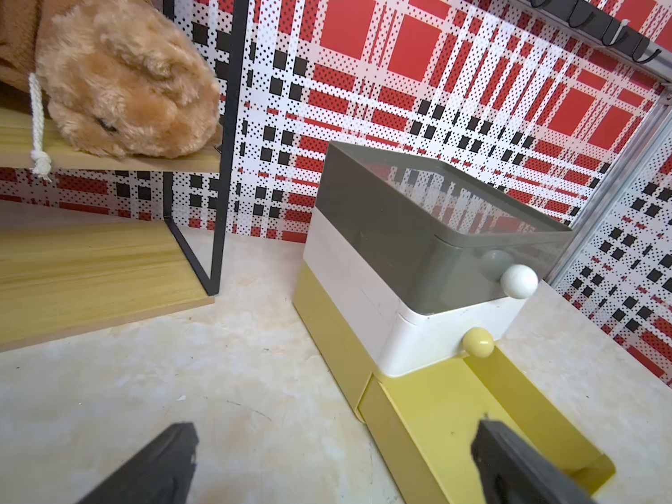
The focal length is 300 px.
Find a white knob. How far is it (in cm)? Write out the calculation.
Position in the image: (517, 281)
Opposite edges: (512, 297), (527, 266)
Span in pixels = sqrt((527 - 512)^2 + (297 - 266)^2) = 34 px
Actual span: about 2.8 cm
Depth = focal length * actual span / span in pixels = 300 * 2.8 / 34 = 24.7 cm
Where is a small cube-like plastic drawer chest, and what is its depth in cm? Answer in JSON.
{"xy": [369, 223], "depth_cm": 27.7}
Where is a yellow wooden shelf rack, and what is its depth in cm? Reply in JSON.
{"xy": [37, 280], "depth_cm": 33.6}
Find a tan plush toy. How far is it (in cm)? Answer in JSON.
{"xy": [122, 78], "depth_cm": 20.3}
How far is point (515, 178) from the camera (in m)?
0.662
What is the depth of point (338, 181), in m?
0.317
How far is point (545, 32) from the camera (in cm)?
50.3
